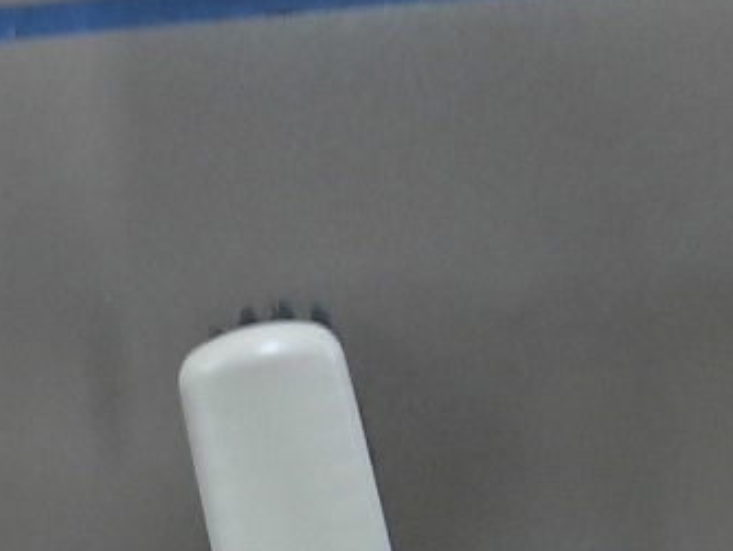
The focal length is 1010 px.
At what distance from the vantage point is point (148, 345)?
0.28 metres

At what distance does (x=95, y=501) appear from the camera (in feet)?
0.92

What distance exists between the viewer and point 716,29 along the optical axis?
28.7 centimetres

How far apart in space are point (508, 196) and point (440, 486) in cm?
8.1

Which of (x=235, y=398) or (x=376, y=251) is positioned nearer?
(x=235, y=398)

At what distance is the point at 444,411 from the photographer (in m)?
0.28

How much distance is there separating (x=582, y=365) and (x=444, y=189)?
6.1cm

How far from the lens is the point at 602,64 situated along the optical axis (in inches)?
11.27

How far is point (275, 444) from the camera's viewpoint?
8.91 inches

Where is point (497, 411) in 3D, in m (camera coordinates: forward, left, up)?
(0.282, -0.035, -0.037)

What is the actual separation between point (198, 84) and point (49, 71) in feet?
0.14

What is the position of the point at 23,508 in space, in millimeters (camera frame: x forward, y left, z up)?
(280, 98, -67)

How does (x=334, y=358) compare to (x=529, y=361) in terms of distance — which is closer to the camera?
(x=334, y=358)

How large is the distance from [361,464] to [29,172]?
0.13m

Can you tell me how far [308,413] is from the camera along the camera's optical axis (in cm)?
22.8

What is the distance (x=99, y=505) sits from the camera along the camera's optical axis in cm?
28.0

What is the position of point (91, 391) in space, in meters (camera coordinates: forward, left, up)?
(0.281, 0.078, -0.033)

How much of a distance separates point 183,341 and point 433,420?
7.3cm

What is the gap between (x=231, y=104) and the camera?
285 millimetres

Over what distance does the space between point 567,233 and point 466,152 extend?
35 millimetres

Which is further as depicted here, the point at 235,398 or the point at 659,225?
the point at 659,225
